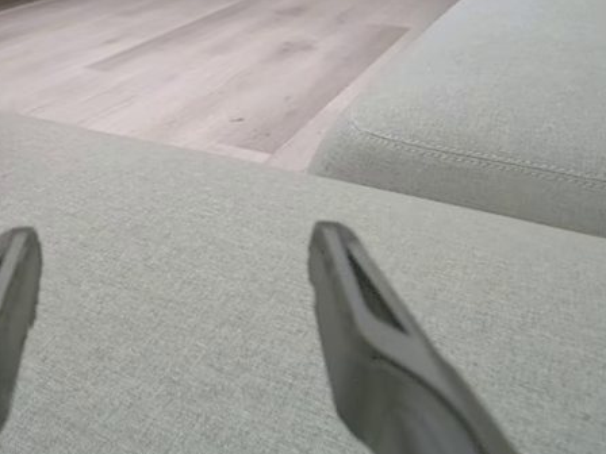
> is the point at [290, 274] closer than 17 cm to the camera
No
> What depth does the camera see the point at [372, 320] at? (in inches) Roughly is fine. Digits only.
3
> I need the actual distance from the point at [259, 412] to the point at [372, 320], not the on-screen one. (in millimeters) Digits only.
168
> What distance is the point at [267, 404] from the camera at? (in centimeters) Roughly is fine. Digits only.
25
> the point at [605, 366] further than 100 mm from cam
Yes
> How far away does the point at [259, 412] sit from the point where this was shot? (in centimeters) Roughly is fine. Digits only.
25
